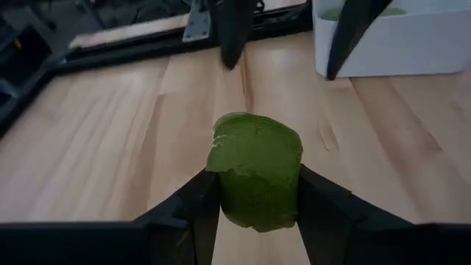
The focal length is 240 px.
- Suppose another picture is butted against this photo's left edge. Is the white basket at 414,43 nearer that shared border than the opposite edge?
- no
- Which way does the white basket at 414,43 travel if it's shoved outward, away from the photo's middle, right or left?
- right
